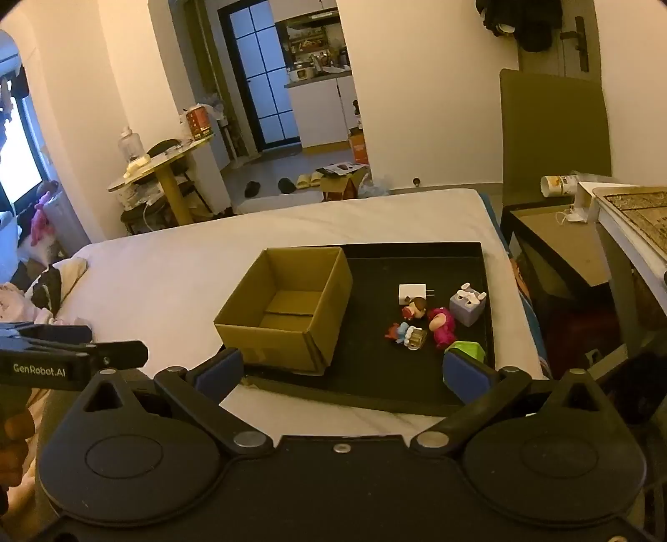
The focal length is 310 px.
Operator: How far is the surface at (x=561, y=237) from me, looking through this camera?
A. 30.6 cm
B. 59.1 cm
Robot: B
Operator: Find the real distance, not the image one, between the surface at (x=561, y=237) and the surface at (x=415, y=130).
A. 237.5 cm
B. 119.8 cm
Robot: B
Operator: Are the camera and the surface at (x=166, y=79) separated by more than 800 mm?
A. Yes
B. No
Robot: A
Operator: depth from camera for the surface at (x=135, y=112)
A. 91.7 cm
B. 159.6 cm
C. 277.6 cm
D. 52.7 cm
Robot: B
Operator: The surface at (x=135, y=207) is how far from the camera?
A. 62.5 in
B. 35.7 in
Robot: A
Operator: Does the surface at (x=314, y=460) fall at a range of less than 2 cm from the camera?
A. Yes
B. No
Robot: B
